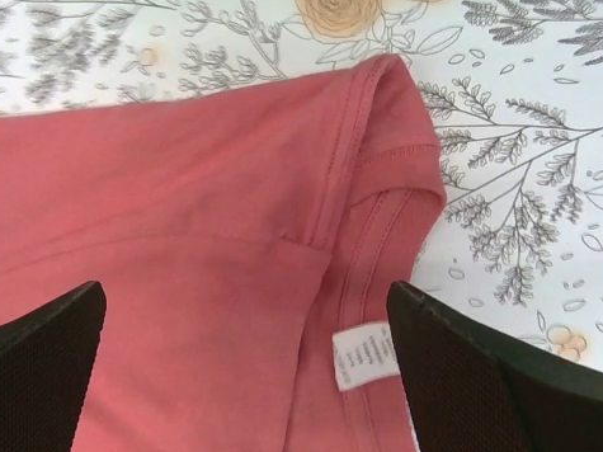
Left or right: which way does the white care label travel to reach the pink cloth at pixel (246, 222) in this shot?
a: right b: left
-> b
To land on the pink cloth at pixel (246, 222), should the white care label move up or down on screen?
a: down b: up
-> b
